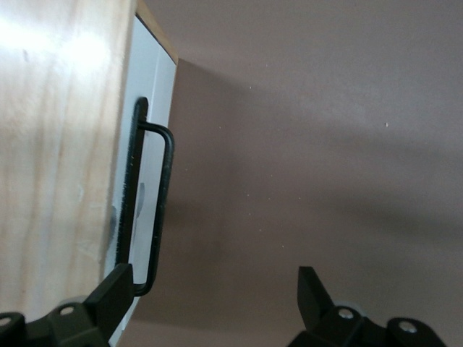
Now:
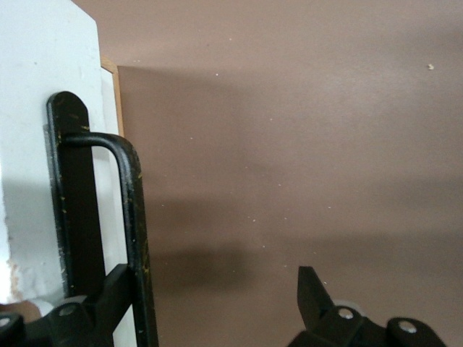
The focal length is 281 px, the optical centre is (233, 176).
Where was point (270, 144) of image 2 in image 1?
[273, 147]
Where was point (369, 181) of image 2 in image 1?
[328, 187]
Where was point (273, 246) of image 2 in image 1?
[256, 215]
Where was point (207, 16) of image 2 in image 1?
[254, 44]
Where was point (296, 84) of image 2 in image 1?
[301, 111]
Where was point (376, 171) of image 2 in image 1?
[335, 182]
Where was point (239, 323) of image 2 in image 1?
[219, 261]
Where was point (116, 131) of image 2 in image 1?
[168, 111]
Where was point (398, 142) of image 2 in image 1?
[353, 167]
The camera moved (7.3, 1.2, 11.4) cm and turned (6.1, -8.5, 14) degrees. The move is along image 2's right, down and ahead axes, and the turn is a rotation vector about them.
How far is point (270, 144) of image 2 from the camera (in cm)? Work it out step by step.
Same point in image 1: (273, 147)
Lens distortion: small
Corrected for the turn = (273, 147) rotated by (-6.1, 8.5, -14) degrees = (311, 162)
Shift in x = 311 − 270 = 41 px
Pixels from centre = 311 − 233 = 78 px
Depth = (focal length × move right − pixels from centre × move ahead) / shift = (281 × 7.3 − 78 × 11.4) / 41 = (2051.3 − 889.2) / 41 = 1162.1 / 41 = 28.3 cm
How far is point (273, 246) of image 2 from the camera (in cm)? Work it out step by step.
Same point in image 1: (256, 215)
Lens distortion: small
Corrected for the turn = (256, 215) rotated by (-6.1, 8.5, -14) degrees = (312, 235)
Shift in x = 312 − 273 = 39 px
Pixels from centre = 312 − 233 = 79 px
Depth = (focal length × move right − pixels from centre × move ahead) / shift = (281 × 7.3 − 79 × 11.4) / 39 = (2051.3 − 900.6) / 39 = 1150.7 / 39 = 29.5 cm
